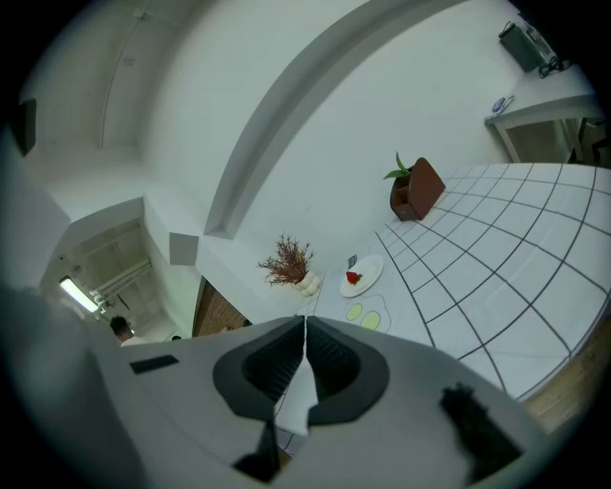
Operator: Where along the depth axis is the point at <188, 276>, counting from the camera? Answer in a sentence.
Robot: The camera is separated from the point at <188, 276> by 47.9 inches.
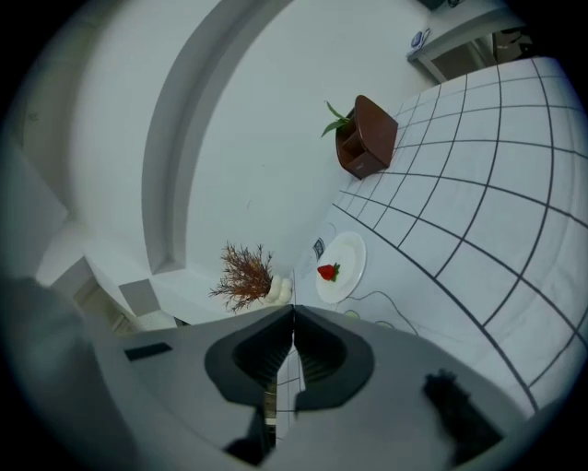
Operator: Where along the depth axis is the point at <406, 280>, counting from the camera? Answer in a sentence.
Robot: The camera is separated from the point at <406, 280> by 5.2 inches.
